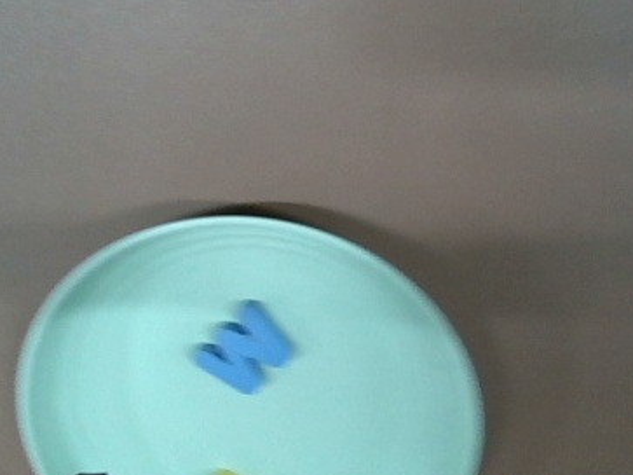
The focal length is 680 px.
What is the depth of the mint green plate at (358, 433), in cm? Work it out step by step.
True size ≈ 19.8 cm
Edge pixels: (18, 411), (480, 411)
Size in the image = 480 - 18 = 462 px
Depth = focal length × true size / size in the image = 680 × 19.8 / 462 = 29.1 cm
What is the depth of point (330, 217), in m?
0.286
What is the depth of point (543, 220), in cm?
28.5
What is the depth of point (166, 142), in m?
0.275
